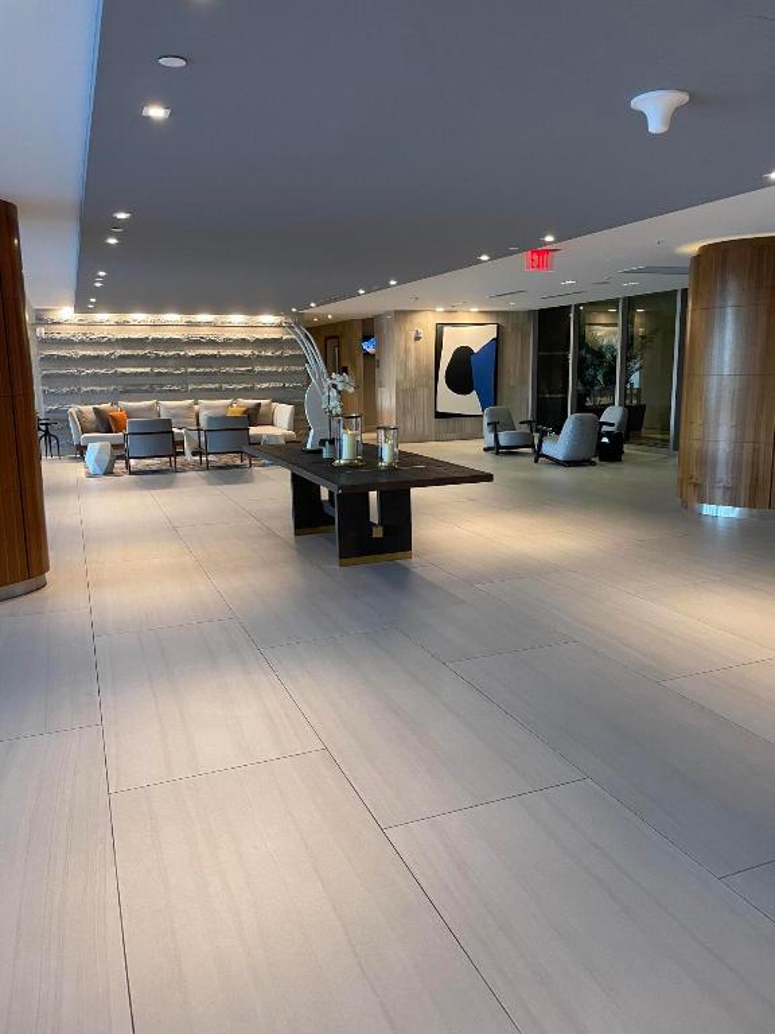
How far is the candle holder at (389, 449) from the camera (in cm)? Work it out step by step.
Endpoints: (387, 426), (388, 468)
Real size: about 31.0 cm
Size in the image = sqrt((388 - 387)^2 + (468 - 426)^2) = 42 px
Focal length: about 780 px
Distance = focal length * real size / size in the image = 780 * 31.0 / 42 = 575.7 cm
